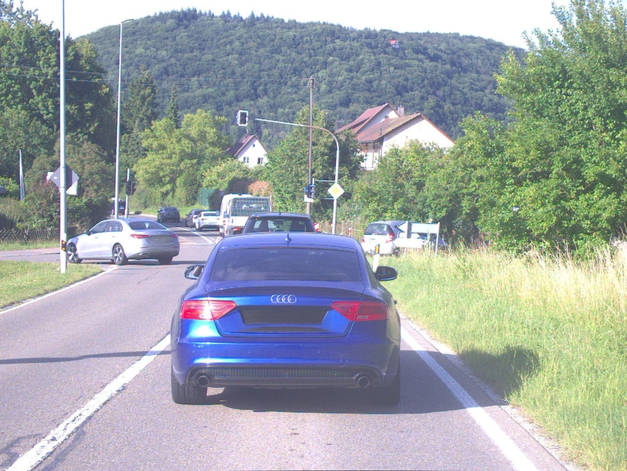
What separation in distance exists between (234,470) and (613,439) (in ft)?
7.86

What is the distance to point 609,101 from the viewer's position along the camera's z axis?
28.9 meters

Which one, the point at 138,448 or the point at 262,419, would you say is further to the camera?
the point at 262,419

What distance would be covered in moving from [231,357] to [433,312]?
10.6 metres

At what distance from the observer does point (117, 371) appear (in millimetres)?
13088

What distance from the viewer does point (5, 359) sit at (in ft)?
45.9

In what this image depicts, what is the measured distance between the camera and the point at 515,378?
40.3 ft

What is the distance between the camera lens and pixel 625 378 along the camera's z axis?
1094 cm

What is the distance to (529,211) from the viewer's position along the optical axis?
30.9 meters

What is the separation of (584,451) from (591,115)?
22298 mm

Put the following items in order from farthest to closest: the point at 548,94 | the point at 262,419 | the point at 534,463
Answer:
the point at 548,94 > the point at 262,419 > the point at 534,463

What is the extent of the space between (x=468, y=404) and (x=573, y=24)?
21301 mm

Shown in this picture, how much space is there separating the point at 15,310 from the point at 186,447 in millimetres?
12701

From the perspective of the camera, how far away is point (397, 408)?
34.1 ft

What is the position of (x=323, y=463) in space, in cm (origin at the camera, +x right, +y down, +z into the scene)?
(6, 140, 835)

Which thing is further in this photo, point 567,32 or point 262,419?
point 567,32

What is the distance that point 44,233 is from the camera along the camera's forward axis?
59.5 metres

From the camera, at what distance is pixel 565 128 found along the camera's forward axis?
29.9 m

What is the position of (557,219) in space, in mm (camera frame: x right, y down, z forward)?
(5262, -330, 28913)

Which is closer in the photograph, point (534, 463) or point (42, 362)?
point (534, 463)

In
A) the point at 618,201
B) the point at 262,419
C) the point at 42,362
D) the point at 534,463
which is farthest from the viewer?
the point at 618,201

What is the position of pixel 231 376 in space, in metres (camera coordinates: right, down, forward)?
(-0.59, 1.01, 9.68)

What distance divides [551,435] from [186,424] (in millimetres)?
2626
